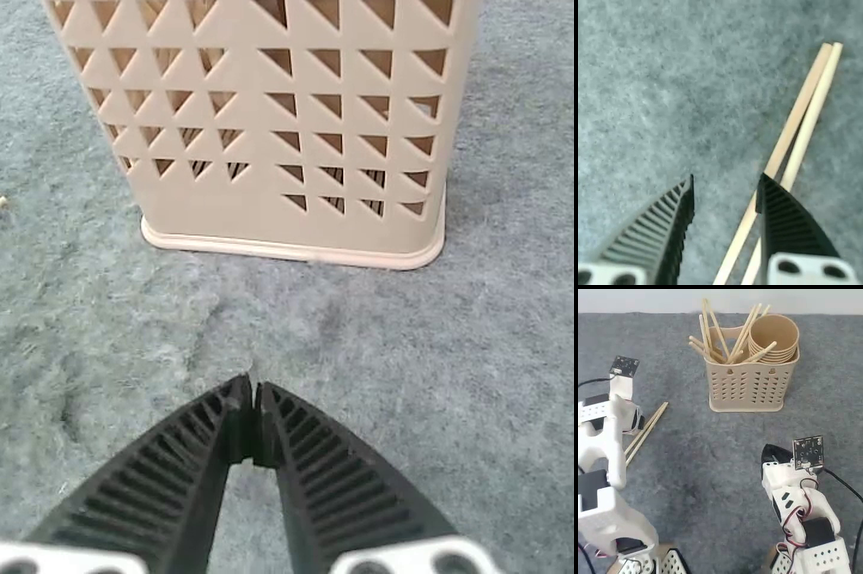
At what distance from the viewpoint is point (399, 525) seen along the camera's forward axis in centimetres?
8.4

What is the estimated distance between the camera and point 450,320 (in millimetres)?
215

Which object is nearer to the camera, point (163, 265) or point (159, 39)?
point (159, 39)

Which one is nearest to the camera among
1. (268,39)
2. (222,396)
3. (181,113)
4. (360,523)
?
(360,523)

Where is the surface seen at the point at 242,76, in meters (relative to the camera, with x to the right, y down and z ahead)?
(-0.014, -0.069, 0.178)

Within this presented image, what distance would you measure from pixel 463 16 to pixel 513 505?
14.8cm

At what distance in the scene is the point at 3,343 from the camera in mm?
230

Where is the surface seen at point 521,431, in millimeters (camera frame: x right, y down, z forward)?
(80, 50, 186)

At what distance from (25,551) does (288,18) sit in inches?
5.82

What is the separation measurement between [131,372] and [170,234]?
0.069 metres

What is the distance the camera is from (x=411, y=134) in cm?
18.1

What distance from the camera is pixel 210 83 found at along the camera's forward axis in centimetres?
18.2

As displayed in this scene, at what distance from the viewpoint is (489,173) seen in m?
0.264

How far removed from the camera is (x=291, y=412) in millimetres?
118

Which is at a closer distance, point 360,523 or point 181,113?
point 360,523

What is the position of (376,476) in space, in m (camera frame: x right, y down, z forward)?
(0.016, 0.033, 0.095)

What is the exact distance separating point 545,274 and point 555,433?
70mm

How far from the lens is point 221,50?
0.566ft

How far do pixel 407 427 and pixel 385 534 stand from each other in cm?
11.2

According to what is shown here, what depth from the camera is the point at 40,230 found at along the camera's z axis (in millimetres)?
271

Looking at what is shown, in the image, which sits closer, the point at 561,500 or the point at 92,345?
the point at 561,500

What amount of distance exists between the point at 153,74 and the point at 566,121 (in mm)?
215

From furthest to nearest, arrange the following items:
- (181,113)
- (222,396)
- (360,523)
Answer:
(181,113), (222,396), (360,523)
